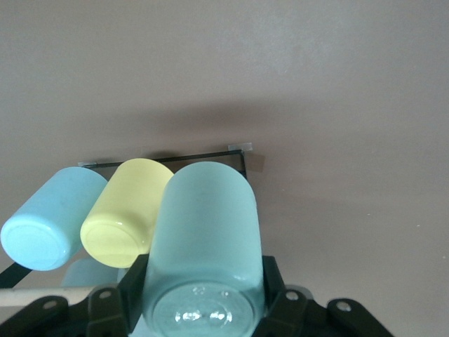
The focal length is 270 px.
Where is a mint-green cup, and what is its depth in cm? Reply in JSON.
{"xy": [203, 291], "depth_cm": 11.1}
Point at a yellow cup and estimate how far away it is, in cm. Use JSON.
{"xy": [117, 228], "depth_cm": 20.8}
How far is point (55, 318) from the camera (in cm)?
10.1
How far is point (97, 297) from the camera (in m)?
0.110
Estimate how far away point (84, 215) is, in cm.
24.2
